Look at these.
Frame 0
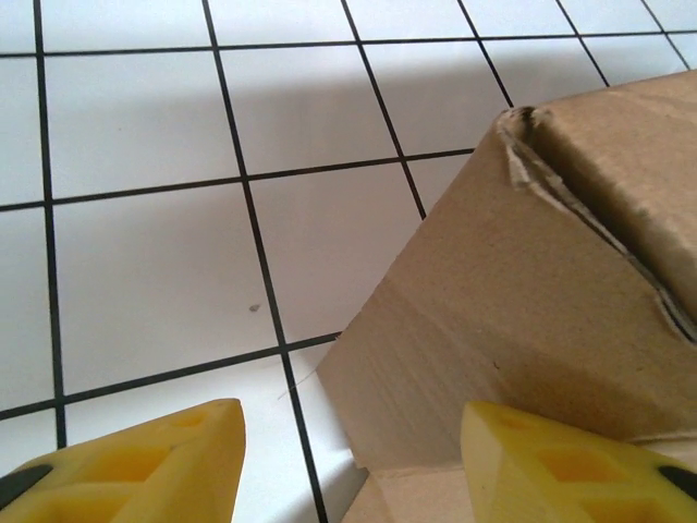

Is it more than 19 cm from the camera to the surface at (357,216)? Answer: yes
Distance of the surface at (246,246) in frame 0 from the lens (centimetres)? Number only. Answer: 23.1
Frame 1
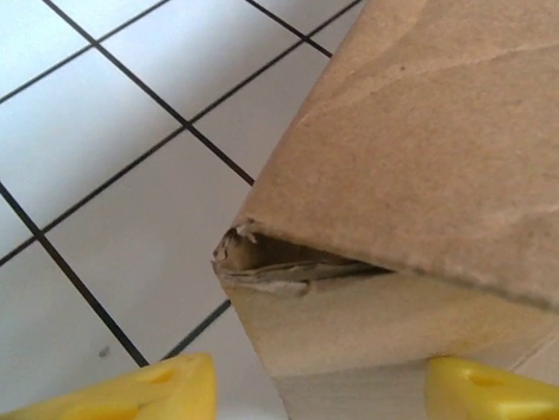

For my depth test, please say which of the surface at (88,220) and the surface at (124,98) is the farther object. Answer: surface at (124,98)
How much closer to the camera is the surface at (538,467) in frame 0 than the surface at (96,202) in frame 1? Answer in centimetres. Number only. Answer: 19.7
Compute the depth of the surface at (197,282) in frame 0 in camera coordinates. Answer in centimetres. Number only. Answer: 21.8
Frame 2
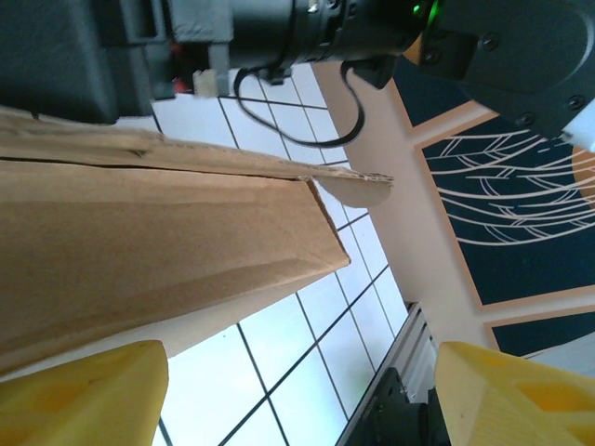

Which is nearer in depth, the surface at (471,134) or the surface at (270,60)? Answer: surface at (270,60)
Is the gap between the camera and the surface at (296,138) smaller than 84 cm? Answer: yes
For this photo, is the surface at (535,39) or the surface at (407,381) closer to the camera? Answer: surface at (535,39)
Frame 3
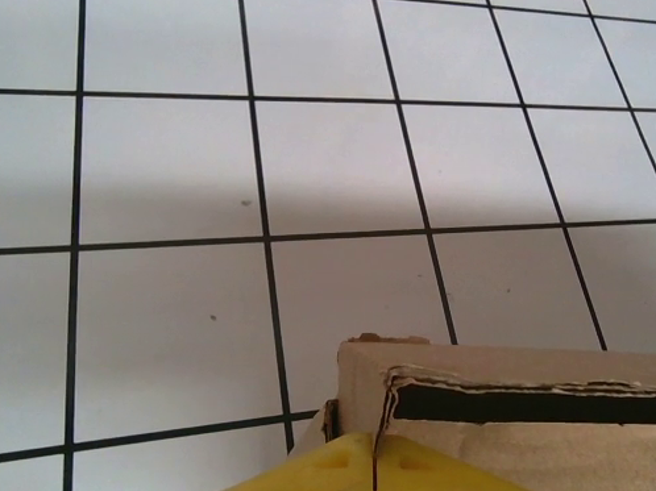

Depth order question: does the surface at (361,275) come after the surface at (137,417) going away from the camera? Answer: yes
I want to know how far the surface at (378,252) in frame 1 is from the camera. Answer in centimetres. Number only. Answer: 6.9
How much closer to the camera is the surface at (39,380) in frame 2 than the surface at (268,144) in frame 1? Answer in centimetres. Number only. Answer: 20.1
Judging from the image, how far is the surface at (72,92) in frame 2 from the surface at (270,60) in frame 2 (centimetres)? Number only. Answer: 8.0
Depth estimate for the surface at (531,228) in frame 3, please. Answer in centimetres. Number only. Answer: 33.8
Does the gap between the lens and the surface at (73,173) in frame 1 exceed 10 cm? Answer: yes
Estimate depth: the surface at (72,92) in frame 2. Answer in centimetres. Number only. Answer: 9.7
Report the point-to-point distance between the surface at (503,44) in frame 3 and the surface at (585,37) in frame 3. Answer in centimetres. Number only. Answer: 8.4
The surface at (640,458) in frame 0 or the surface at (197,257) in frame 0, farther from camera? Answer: surface at (197,257) in frame 0
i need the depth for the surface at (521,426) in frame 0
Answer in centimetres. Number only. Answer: 7.7
